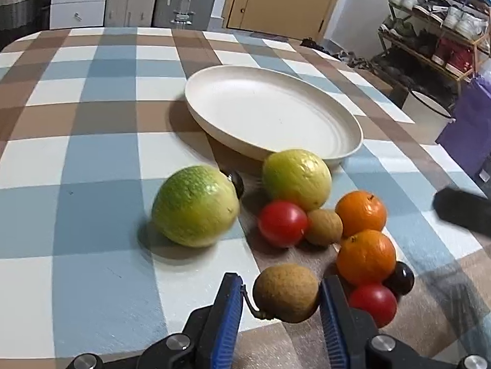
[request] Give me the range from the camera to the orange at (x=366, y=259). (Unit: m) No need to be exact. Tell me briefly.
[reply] The depth is 0.19 metres.
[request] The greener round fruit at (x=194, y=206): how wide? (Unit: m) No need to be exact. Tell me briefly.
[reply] Roughly 0.05 metres.
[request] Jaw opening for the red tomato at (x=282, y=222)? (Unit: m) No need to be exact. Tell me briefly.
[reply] 0.03 metres wide.
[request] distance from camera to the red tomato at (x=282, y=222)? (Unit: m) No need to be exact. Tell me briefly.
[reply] It's about 0.20 metres away.
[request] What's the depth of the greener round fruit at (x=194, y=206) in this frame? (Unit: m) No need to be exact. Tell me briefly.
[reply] I'd say 0.17 metres.
